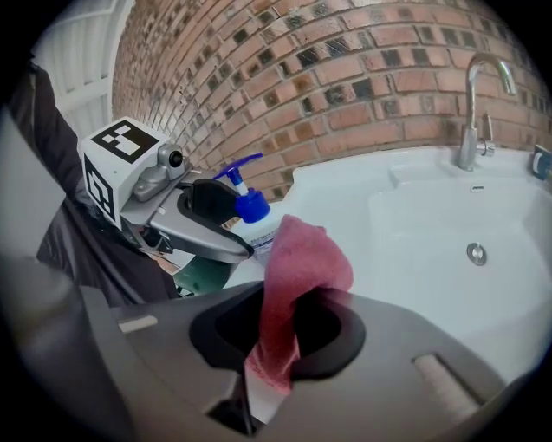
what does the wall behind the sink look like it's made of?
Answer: It looks like brick.
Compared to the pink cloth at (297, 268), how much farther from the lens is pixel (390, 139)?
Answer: 161 mm.
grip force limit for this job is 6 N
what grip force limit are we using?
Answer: 6 N
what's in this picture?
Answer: A gripper holds a pink cloth next to a white sink with a metal faucet, with a brick wall behind, a blue pump bottle and another gripper device with black-and-white markers on the left.
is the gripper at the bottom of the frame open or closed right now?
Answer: closed on something
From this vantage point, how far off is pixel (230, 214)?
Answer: 171 mm.
